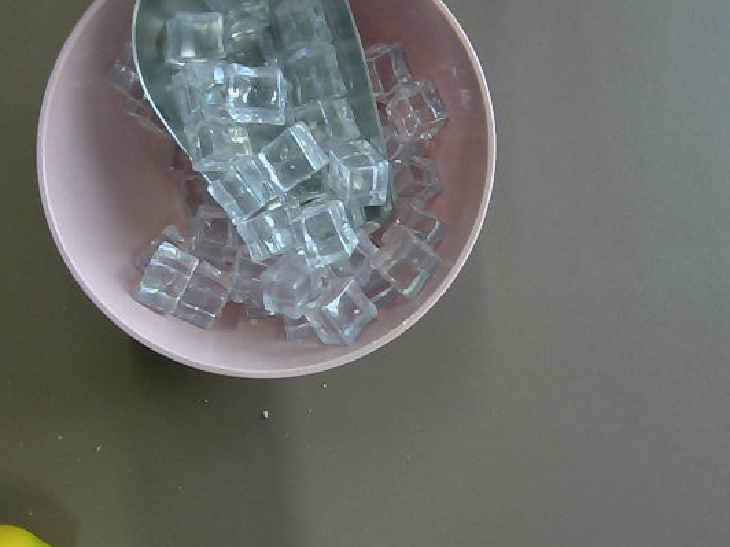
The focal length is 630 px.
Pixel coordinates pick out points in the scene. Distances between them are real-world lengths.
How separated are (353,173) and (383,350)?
126 millimetres

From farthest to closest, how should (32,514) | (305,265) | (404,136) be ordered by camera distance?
(32,514) > (404,136) > (305,265)

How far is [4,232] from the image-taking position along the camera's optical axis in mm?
367

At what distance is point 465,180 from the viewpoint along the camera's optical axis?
0.30 m

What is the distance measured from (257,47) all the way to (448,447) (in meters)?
0.24

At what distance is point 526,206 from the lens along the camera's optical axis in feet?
1.21

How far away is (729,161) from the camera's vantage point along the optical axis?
1.215ft

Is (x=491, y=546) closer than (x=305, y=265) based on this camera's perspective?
No

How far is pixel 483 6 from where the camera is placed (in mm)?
372

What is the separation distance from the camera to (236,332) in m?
0.32

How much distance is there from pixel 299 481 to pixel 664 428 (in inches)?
8.19

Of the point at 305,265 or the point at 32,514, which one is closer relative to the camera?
the point at 305,265

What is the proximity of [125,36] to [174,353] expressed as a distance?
0.15 m

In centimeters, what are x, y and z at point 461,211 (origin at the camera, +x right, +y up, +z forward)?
(4.5, 2.9, 29.4)

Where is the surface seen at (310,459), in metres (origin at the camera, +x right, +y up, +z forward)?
(-0.031, -0.106, 0.364)

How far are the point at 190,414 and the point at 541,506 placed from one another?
206 mm

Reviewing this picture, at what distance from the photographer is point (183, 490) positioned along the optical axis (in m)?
0.36

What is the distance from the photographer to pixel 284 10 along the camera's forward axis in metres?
0.28

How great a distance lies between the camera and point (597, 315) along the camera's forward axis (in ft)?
1.21

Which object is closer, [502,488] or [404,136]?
[404,136]

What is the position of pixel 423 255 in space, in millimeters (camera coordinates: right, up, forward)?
(26, 8, 290)

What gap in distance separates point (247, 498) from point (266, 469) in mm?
19

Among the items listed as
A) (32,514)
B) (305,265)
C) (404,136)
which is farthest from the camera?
(32,514)
